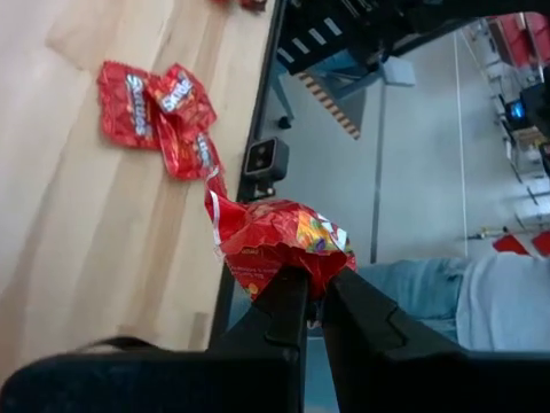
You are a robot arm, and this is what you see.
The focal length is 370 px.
The spot at pixel x=164, y=160 — depth? Answer in m. Leave out the unit.

0.4

Of the red candy packet at pixel x=276, y=239 and the spot at pixel x=430, y=101, which is a longer way from the camera?

spot at pixel x=430, y=101

What's the 3D distance the red candy packet at pixel x=276, y=239 to the spot at pixel x=338, y=60? Answer in m. Leave out the unit.

1.3

Range to the spot at pixel x=299, y=129? Answer in m. Leave out the unit.

2.0

Estimate the camera's range to the spot at pixel x=368, y=90. Answer in m. Leave out the unit.

2.7

Roughly how far is the spot at pixel x=299, y=129 from the spot at pixel x=524, y=211 in the actual scene? Answer in m. Leave out the unit.

4.2

